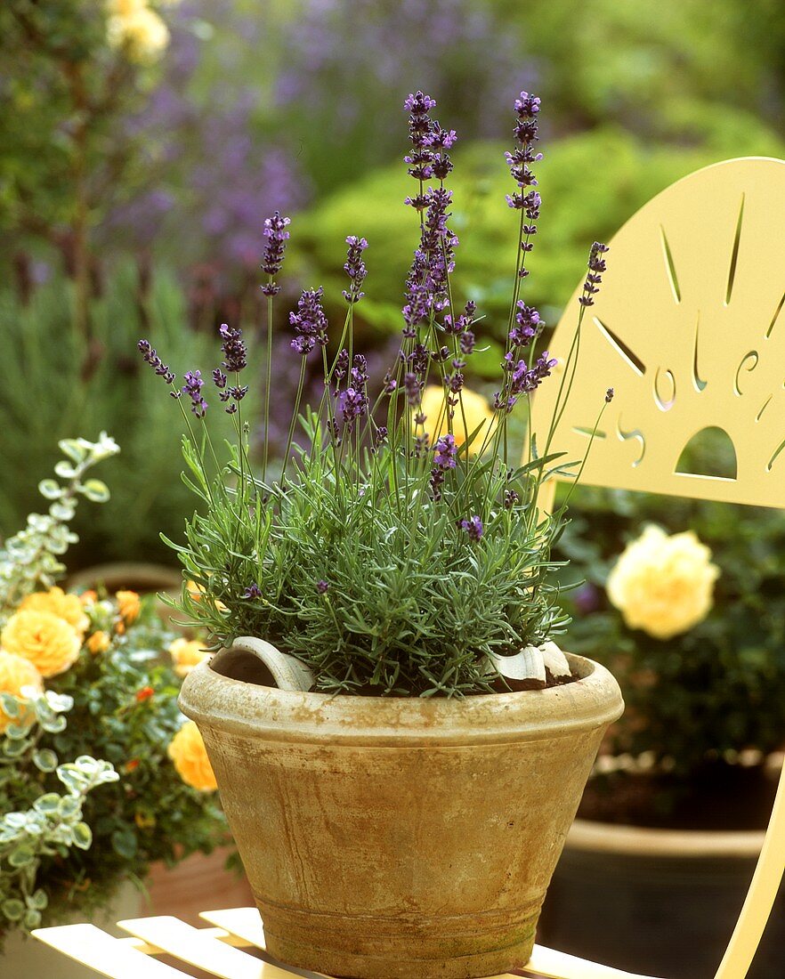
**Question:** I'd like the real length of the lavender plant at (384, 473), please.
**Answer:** About 404 mm.

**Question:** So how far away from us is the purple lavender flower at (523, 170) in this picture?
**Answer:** About 1183 mm.

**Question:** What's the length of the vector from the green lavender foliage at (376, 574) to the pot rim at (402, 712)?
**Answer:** About 91 mm.

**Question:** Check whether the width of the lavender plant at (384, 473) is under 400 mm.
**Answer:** Yes.

